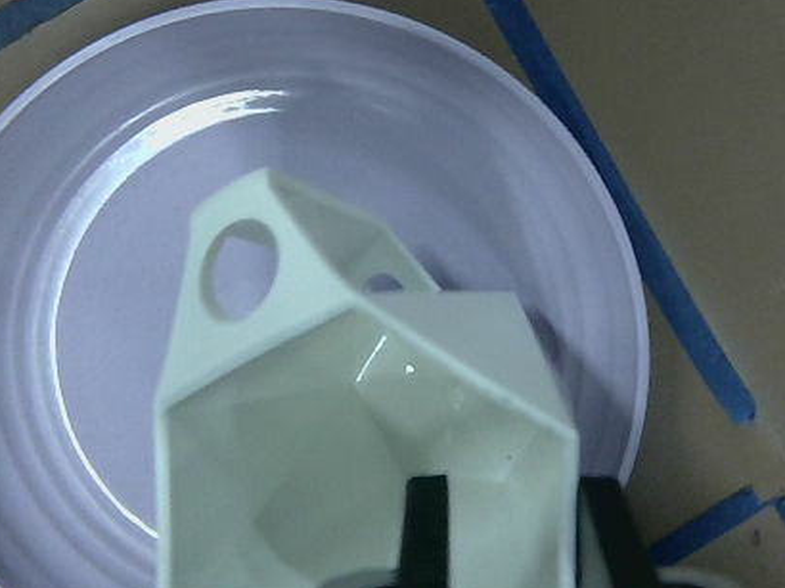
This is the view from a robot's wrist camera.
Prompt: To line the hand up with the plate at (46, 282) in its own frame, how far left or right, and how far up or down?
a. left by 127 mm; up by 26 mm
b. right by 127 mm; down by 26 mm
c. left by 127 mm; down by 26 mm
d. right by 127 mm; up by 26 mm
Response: a

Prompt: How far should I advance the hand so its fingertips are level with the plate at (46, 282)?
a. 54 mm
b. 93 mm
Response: b

